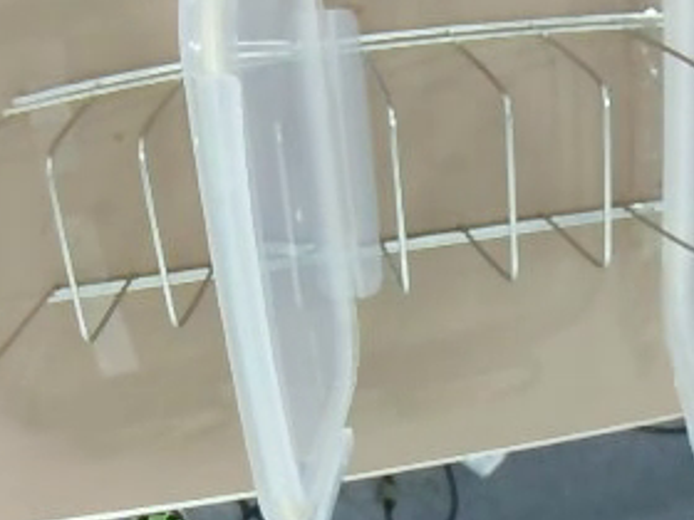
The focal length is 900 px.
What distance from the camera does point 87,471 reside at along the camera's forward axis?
1.409ft

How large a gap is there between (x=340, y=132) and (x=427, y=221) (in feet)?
0.21

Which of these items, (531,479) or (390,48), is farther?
(531,479)

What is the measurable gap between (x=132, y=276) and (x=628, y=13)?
0.810 feet

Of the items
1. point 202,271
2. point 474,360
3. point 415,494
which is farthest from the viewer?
point 415,494

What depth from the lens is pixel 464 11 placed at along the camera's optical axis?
367 millimetres

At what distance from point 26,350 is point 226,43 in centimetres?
24.3

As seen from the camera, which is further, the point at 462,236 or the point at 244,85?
the point at 462,236

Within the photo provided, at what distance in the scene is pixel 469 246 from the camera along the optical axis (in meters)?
0.40

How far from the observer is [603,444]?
1.53 metres

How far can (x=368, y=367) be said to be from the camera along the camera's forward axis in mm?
419

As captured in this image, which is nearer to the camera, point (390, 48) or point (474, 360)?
point (390, 48)

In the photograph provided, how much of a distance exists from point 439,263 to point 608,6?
137mm

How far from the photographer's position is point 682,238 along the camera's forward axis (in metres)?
0.36

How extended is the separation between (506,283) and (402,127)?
88 millimetres

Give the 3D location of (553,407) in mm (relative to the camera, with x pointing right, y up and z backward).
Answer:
(102, -73, -434)

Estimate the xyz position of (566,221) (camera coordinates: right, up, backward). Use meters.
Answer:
(0.099, 0.018, -0.400)

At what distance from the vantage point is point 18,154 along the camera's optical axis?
37.5 cm

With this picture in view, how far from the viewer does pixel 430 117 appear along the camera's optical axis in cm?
38.1

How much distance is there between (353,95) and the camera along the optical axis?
1.209 ft

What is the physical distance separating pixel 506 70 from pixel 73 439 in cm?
26.7

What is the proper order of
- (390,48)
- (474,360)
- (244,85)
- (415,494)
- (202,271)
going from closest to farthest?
(244,85) < (390,48) < (202,271) < (474,360) < (415,494)

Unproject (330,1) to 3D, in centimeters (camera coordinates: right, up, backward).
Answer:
(-0.8, 10.7, -36.2)
